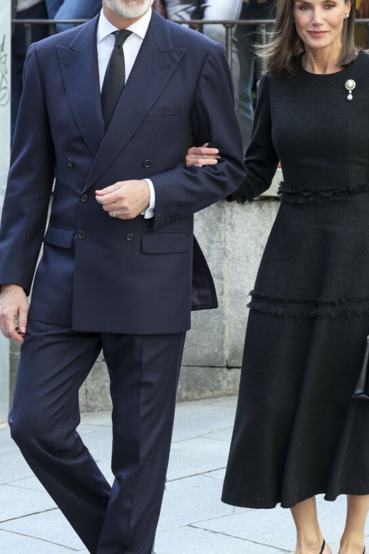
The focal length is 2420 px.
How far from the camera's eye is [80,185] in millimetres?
7664

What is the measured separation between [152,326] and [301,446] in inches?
28.6

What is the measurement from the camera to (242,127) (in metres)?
15.7

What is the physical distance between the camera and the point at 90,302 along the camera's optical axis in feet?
24.8

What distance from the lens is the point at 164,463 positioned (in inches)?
310

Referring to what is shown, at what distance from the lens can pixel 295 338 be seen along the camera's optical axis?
809 centimetres

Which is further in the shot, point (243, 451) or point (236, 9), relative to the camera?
point (236, 9)

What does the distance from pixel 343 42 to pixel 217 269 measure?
24.5ft

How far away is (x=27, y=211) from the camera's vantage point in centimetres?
788

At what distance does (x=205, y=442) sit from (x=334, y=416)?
5.26 meters

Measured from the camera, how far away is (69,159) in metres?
7.68

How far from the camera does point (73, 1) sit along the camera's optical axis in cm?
1570

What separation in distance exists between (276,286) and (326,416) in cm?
47

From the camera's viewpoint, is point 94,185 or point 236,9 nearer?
point 94,185

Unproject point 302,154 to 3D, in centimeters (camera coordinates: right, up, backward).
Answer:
(39, 41, -807)

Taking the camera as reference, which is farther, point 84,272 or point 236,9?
point 236,9

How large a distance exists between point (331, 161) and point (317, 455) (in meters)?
0.98

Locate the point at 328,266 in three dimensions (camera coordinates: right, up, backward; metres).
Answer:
(0.47, 0.04, -7.97)

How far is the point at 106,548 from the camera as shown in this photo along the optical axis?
7.71 m

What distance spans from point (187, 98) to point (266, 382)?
104 centimetres

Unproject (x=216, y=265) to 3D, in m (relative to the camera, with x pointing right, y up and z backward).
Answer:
(0.21, 0.07, -15.45)
